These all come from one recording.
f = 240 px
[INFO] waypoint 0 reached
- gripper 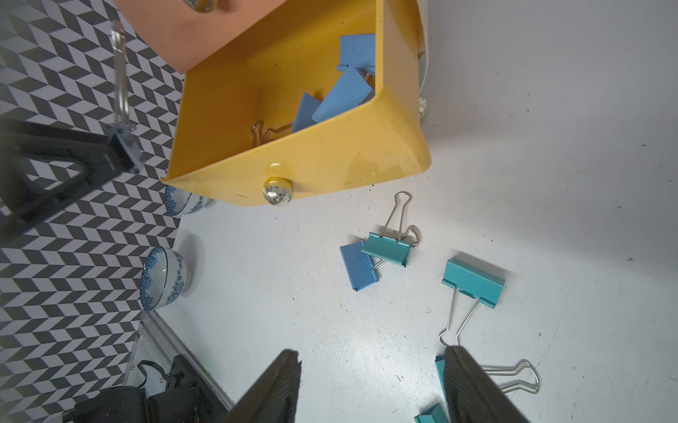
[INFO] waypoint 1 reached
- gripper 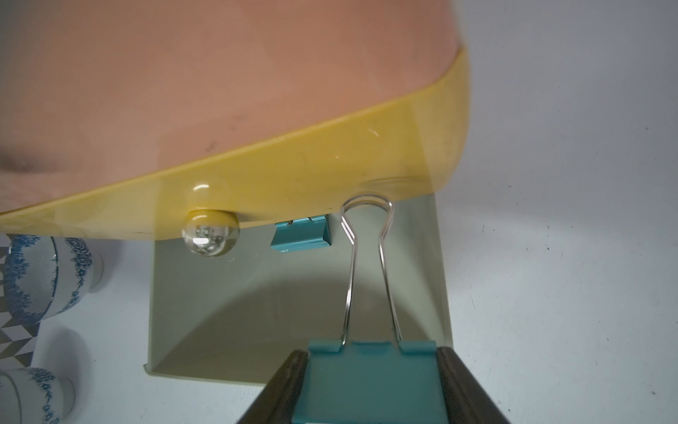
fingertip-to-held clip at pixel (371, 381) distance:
2cm.
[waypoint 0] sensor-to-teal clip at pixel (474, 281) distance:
21cm.
